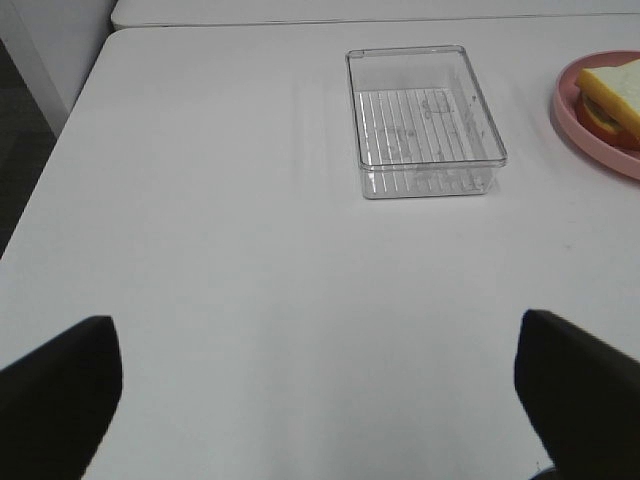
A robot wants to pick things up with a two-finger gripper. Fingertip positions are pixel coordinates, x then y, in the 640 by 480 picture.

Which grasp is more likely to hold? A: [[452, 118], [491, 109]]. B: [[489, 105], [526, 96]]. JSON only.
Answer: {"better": "A", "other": "misses"}

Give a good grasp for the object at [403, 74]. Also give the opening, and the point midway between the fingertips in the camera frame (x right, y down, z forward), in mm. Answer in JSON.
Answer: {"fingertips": [[450, 122], [498, 117]], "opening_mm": 51, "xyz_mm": [164, -103, 519]}

